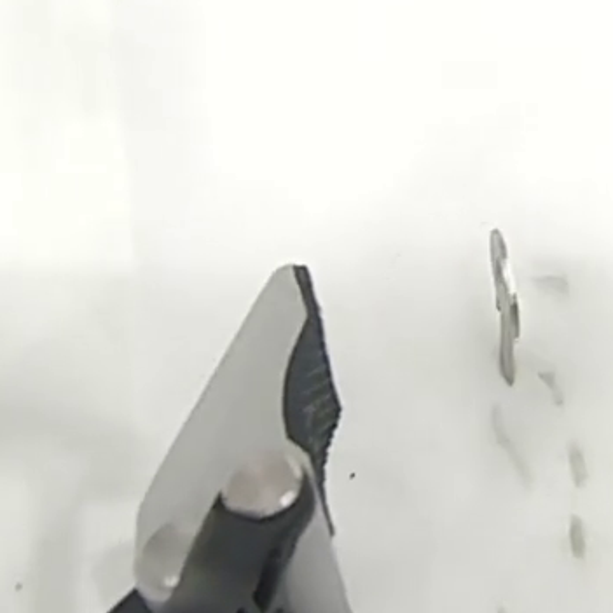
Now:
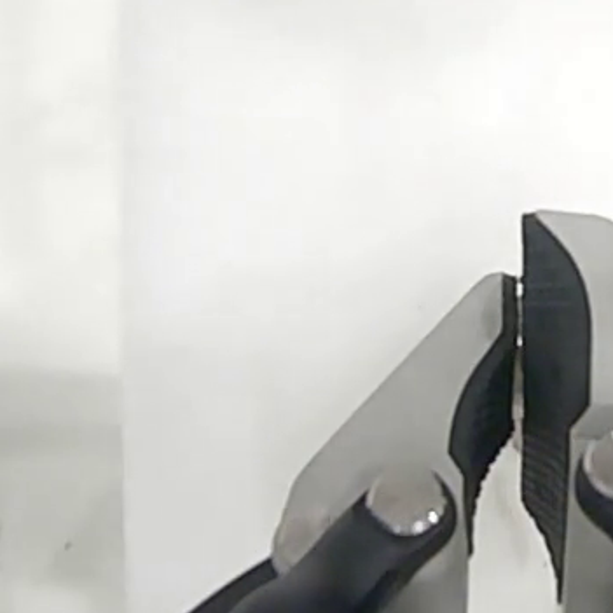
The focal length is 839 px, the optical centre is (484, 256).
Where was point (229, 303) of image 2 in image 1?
[193, 297]
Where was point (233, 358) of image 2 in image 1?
[199, 364]
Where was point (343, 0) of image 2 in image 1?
out of view
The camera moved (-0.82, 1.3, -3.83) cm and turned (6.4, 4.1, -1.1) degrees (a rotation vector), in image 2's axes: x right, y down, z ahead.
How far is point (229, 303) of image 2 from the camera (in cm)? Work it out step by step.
Same point in image 1: (193, 297)
Lens distortion: small
Corrected for the turn = (193, 297) rotated by (-6.4, -4.1, 1.1) degrees = (118, 388)
Parallax in x = 118 - 229 = -111 px
Pixels from centre = 118 - 484 = -366 px
Depth = (focal length · move right - pixels from centre · move ahead) / parallax = (839 · (-0.82) - (-366) · (-3.83)) / (-111) = (-687.98 - 1401.78) / (-111) = -2089.76 / (-111) = 18.8 cm
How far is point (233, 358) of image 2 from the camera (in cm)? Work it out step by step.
Same point in image 1: (199, 364)
Lens distortion: small
Corrected for the turn = (199, 364) rotated by (-6.4, -4.1, 1.1) degrees = (120, 459)
Parallax in x = 120 - 233 = -113 px
Pixels from centre = 120 - 484 = -364 px
Depth = (focal length · move right - pixels from centre · move ahead) / parallax = (839 · (-0.82) - (-364) · (-3.83)) / (-113) = (-687.98 - 1394.12) / (-113) = -2082.1 / (-113) = 18.4 cm
